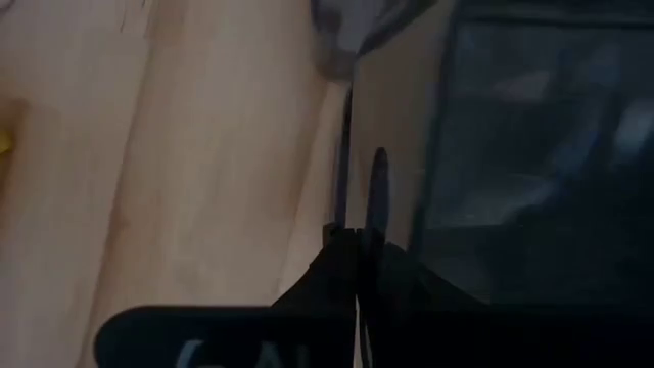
Query: Would you say the surface at (133, 23) lies more than 580 mm from where the camera is?
Result: no
Query: Estimate the real-world distance between the surface at (133, 23) and the surface at (159, 30).
Result: 19 mm
Query: distance camera the surface at (223, 266)
Result: 275 mm
Query: I'd like to know the distance between the surface at (551, 221) and the surface at (223, 266).
Result: 266 mm
Query: distance camera the surface at (497, 279)
Result: 252 mm
Query: Say how far the surface at (335, 163) is from the surface at (497, 279).
Result: 158 mm
Query: Depth estimate for the surface at (335, 163), please.
Result: 287 mm
